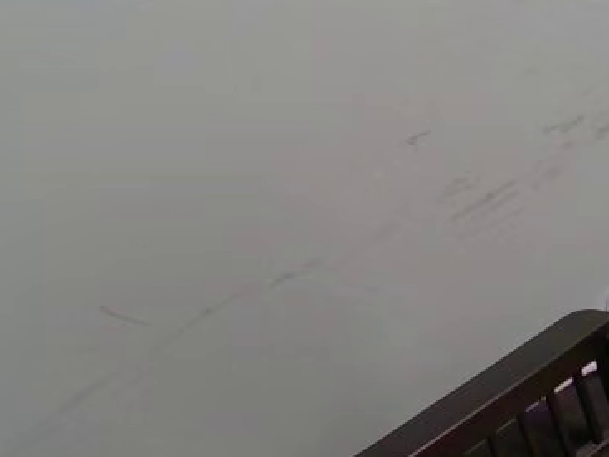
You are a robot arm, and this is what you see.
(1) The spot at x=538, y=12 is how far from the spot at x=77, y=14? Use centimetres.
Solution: Estimated: 31.6 cm.
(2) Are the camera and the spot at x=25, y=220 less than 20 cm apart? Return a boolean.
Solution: False
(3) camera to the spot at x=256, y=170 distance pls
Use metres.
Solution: Depth: 0.418 m.
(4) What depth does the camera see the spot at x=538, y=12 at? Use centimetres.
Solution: Maybe 48.3 cm.
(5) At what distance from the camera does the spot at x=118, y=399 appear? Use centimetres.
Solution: Approximately 40.1 cm.
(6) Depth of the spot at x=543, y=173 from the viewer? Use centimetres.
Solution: Somewhere near 49.9 cm.
